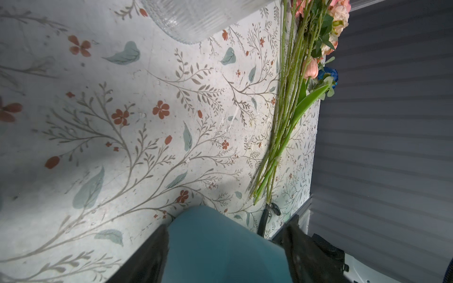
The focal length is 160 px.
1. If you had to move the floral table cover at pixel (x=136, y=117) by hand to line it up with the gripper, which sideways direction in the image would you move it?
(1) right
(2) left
(1) right
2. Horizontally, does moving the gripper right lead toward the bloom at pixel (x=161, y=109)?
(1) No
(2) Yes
(1) No
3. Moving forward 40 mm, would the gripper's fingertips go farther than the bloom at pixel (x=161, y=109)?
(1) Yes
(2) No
(2) No
